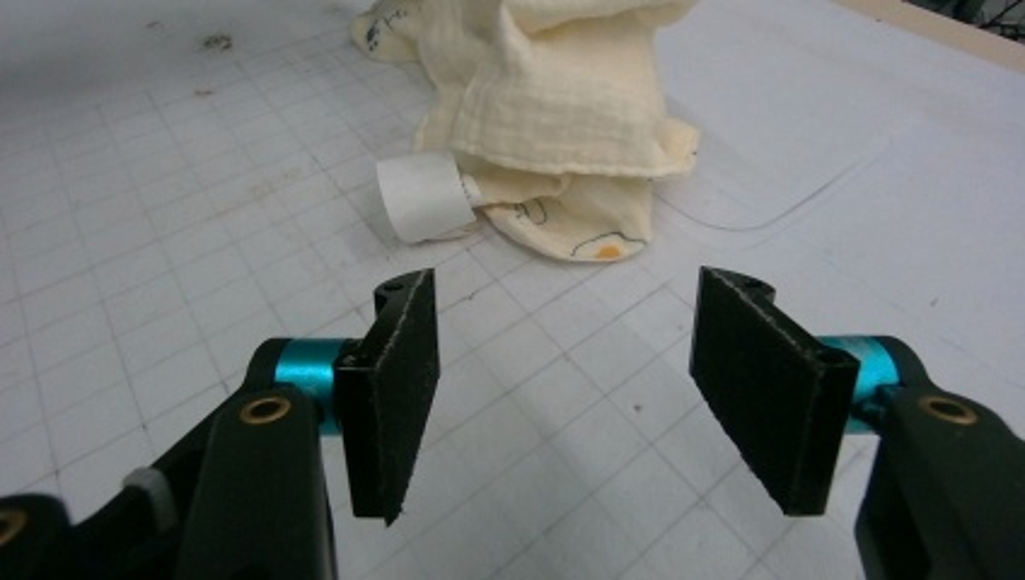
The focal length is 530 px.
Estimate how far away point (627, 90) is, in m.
0.181
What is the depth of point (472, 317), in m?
0.182
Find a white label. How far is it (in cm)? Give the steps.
Pixel: (419, 194)
Edges: (410, 156), (438, 239)
Size in pixels = sqrt((438 - 410)**2 + (239 - 156)**2) = 88 px
True size ~ 3.3 cm
Distance = focal length * true size / size in pixels = 530 * 3.3 / 88 = 19.9 cm
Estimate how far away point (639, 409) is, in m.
0.161
